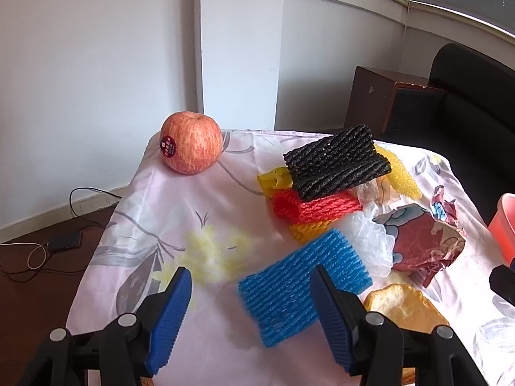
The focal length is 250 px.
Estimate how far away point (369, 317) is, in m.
0.07
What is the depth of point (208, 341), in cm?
16.8
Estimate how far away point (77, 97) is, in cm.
63.9
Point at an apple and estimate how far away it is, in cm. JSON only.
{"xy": [191, 143], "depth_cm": 28.0}
